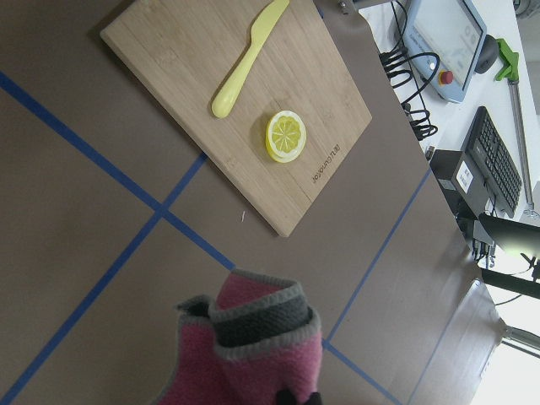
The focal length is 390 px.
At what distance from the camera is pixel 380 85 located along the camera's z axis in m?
0.63

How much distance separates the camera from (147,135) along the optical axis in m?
0.41

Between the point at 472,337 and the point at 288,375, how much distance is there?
3.690 ft

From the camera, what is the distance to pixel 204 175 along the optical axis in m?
0.46

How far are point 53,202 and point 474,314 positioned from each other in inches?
42.17

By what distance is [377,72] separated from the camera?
2.034 ft

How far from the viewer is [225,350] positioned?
15.1 centimetres

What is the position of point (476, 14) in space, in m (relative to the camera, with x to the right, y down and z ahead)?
(0.486, -0.449, 0.922)

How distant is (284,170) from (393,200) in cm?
29.1

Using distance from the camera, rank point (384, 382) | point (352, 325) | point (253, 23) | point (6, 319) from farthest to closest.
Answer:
point (384, 382), point (352, 325), point (253, 23), point (6, 319)

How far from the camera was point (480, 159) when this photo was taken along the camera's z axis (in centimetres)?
108.3

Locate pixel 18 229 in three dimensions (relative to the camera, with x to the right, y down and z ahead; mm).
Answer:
(-224, 22, 349)

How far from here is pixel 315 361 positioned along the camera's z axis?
15.3 cm

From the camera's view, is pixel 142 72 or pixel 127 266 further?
pixel 127 266

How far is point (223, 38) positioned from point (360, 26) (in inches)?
9.73

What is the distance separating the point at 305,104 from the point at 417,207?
0.38 meters

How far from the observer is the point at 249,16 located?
0.44 metres

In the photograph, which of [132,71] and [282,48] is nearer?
[132,71]

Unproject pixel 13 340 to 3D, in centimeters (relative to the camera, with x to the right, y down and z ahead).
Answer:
(-23.8, 12.6, 36.2)

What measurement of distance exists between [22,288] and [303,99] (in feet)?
1.24

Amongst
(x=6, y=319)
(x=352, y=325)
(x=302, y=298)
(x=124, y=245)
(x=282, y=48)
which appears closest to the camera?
(x=302, y=298)

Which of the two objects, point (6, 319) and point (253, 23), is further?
point (253, 23)

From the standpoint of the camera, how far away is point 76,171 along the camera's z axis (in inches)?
14.61
